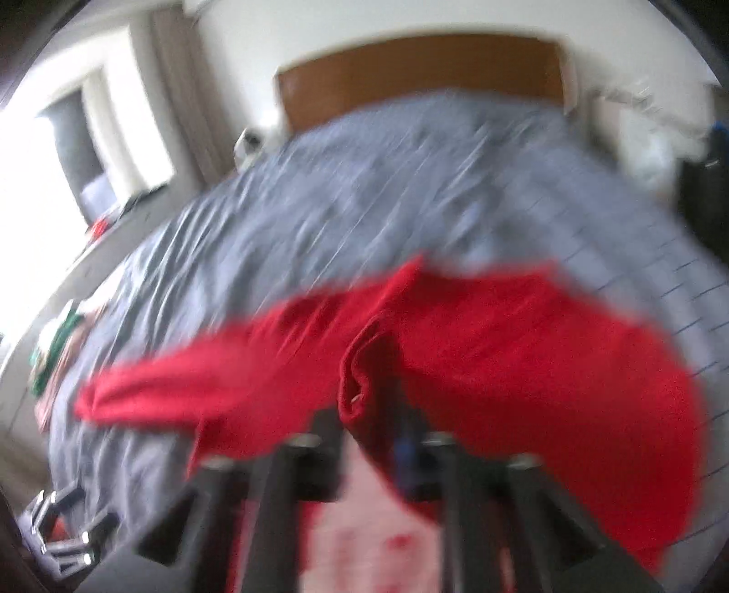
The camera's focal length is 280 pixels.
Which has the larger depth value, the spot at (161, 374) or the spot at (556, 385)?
the spot at (161, 374)
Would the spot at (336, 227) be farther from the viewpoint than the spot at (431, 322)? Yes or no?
yes
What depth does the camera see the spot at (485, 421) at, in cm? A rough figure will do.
around 15 centimetres
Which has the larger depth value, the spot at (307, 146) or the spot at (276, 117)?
the spot at (276, 117)
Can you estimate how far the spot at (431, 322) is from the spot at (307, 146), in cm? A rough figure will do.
around 119 centimetres
